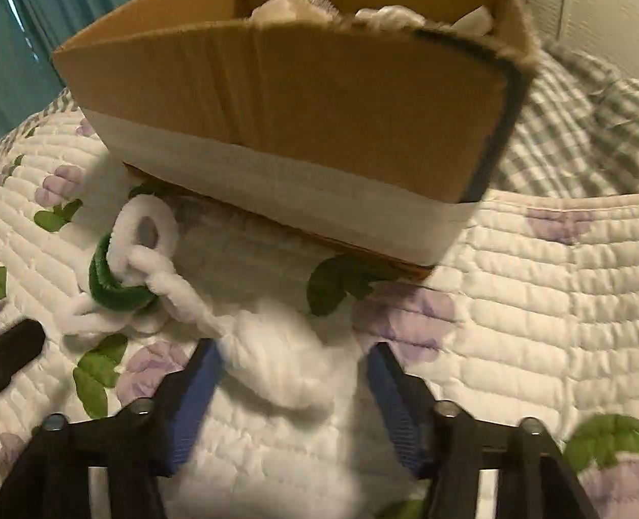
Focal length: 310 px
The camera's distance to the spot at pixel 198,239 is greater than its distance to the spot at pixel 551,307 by 0.038 meters.
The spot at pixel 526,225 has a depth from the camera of 0.146 meters.
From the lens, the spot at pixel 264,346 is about 0.105 meters away.
